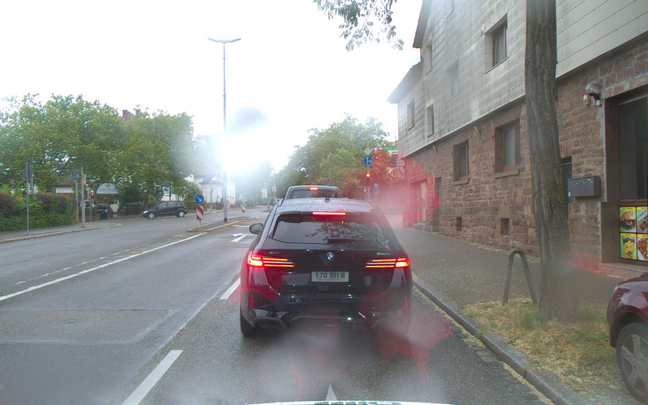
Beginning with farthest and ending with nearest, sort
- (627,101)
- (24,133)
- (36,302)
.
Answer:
(24,133) > (627,101) > (36,302)

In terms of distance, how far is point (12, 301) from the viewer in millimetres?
8031

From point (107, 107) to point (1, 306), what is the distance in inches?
2126

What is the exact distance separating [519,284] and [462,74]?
994 centimetres

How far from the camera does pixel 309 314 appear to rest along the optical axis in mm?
5234

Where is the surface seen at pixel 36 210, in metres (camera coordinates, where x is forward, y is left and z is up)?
(29.08, 15.64, -0.58)

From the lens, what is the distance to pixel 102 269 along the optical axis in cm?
1163

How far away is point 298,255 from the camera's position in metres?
5.33

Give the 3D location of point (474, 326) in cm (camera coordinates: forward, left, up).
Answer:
(563, -150, -126)

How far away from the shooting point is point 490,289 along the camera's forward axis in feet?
27.9

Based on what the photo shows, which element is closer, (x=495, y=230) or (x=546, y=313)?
(x=546, y=313)

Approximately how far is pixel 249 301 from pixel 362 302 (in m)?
1.09

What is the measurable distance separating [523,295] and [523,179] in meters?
6.36

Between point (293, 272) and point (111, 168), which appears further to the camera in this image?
point (111, 168)

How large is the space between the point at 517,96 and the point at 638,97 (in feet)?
12.8

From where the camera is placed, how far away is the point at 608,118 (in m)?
9.83

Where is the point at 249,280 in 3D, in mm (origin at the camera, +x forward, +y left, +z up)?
(5291, 777, -752)

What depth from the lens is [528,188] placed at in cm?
1321

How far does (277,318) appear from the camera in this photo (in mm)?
5241

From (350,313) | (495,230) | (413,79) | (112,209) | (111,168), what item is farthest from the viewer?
(112,209)

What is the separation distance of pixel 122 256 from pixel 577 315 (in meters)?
11.6

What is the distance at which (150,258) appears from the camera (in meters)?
14.0

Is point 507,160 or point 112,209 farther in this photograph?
point 112,209
